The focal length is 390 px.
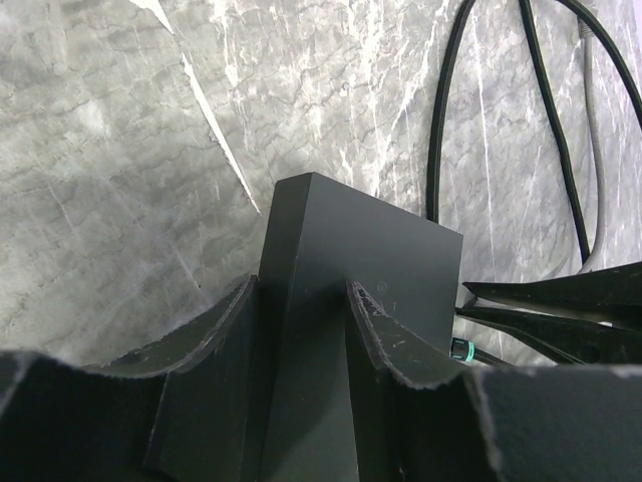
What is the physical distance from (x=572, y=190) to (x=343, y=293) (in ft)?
0.965

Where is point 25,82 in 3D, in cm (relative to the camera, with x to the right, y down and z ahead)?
(-8.5, -4.6, 11.2)

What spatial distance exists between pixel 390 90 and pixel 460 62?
0.244 ft

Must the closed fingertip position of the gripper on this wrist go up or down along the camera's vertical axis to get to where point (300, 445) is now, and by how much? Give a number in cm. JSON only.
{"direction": "down", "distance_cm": 5.3}

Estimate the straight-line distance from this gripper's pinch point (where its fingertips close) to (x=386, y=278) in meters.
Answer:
0.037

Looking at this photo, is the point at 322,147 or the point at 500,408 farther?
the point at 322,147

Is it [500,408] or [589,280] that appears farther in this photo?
[589,280]

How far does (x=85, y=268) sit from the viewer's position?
0.120 metres

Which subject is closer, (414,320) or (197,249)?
(197,249)

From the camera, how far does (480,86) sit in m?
0.261

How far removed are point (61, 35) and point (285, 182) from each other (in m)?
0.084

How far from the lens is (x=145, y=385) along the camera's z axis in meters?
0.051

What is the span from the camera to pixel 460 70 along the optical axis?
0.247m

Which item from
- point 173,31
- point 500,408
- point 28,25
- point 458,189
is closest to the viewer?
point 500,408

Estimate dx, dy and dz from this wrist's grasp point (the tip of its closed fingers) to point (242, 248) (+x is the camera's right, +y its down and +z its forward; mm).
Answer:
(-24, -16, 4)

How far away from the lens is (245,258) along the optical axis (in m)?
0.154

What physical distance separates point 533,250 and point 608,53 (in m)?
0.282

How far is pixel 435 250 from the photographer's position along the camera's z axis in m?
0.185

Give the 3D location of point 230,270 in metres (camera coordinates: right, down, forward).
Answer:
(-0.034, 0.010, 0.150)

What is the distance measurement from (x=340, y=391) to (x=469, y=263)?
0.459 feet

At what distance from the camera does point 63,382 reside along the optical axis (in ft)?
0.132

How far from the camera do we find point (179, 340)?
88mm

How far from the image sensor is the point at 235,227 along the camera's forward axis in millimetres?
151

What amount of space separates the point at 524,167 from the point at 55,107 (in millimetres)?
295

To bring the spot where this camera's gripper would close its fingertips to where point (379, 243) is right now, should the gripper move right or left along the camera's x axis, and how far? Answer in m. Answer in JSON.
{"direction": "right", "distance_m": 0.031}

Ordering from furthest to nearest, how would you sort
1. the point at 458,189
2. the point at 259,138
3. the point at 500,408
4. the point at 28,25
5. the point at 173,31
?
the point at 458,189, the point at 259,138, the point at 173,31, the point at 28,25, the point at 500,408

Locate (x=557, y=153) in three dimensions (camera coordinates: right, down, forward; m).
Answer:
(0.204, -0.078, 0.334)
